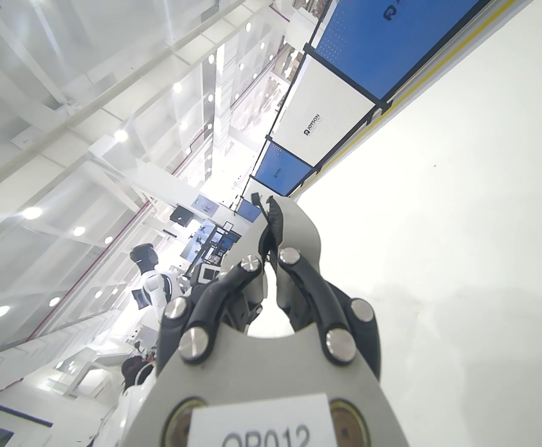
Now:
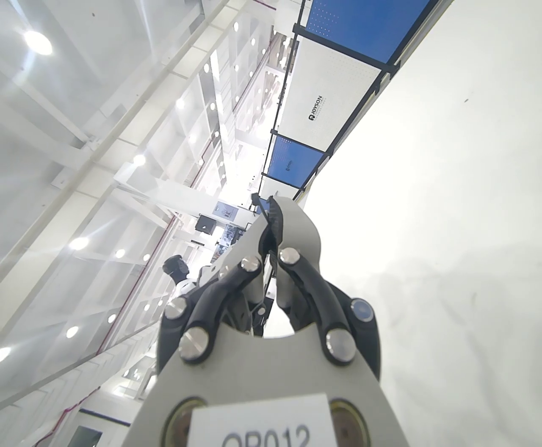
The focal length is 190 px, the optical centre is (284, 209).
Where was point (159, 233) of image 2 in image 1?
[128, 216]
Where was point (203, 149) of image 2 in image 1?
[193, 138]
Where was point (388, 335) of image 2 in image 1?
hidden
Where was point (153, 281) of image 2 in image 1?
[111, 267]
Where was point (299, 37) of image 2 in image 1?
[307, 56]
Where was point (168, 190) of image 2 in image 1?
[146, 173]
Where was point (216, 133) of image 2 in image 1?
[209, 126]
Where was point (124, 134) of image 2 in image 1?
[109, 105]
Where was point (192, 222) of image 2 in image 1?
[167, 211]
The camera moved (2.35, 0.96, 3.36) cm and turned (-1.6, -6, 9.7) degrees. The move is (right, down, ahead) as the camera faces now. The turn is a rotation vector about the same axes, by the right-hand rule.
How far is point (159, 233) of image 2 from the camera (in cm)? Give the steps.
Match in image 1: (128, 216)
Lens distortion: small
With the camera's turn undone = (128, 216) rotated by (1.6, 6, -9.7) degrees = (162, 233)
Disparity in x = 162 - 159 = 3 px, too small to triangulate
Depth by eye ≈ 480.9 cm
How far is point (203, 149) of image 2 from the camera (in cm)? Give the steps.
Match in image 1: (193, 138)
Lens distortion: small
With the camera's turn undone = (193, 138) rotated by (1.6, 6, -9.7) degrees = (205, 150)
Disparity in x = 205 - 203 = 2 px, too small to triangulate
Depth by eye ≈ 481.9 cm
